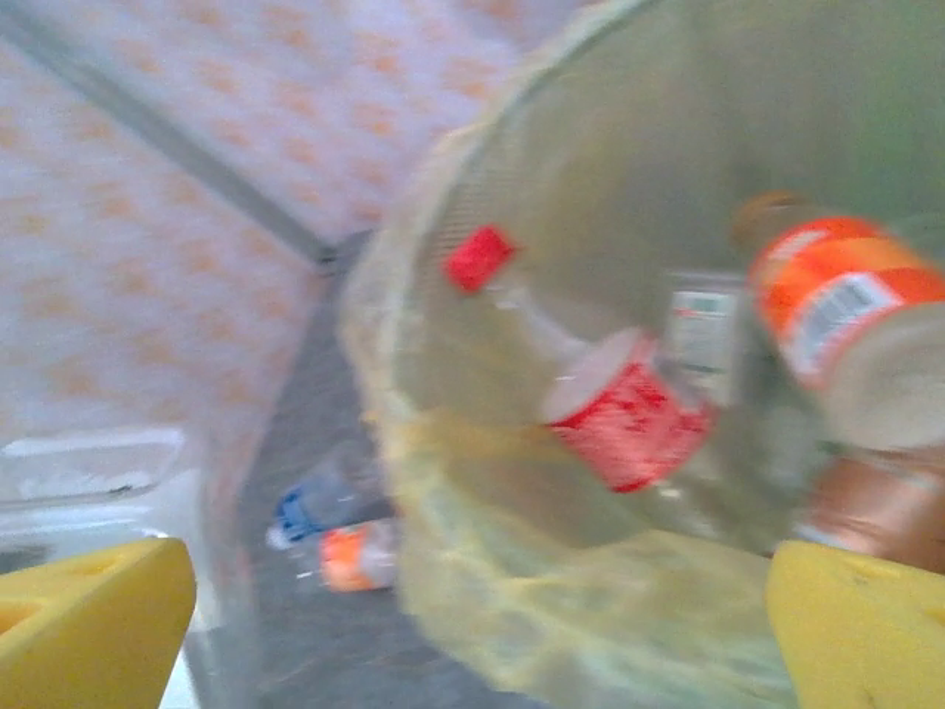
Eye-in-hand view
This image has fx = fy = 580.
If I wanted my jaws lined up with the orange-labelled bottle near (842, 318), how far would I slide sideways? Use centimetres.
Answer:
right: 11.8 centimetres
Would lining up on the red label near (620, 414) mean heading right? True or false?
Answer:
true
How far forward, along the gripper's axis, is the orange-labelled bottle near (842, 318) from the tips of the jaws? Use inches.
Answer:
4.1 inches
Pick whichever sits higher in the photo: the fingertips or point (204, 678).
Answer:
the fingertips
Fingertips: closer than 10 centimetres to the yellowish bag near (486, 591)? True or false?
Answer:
true
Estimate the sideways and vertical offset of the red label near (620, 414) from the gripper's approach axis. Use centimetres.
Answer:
right: 5.8 centimetres, down: 5.4 centimetres
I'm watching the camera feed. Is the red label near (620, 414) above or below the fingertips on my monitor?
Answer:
above
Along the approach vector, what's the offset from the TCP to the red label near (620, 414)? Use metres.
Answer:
0.132 metres
